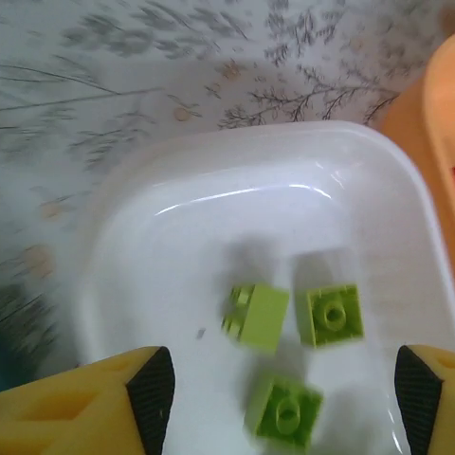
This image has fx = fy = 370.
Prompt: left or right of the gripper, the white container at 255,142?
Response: left

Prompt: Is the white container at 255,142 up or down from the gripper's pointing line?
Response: up

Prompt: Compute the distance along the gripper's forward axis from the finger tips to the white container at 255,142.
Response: ~3.9 inches

